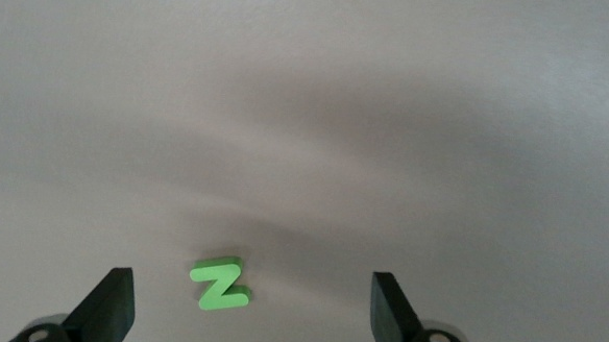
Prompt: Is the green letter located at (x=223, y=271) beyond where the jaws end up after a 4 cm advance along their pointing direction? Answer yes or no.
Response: yes

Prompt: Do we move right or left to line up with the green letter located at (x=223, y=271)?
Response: Looks like left.

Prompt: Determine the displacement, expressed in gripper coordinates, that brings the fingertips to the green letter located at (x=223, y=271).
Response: Move the gripper 2.3 cm to the left, 2.6 cm down and 7.9 cm forward.

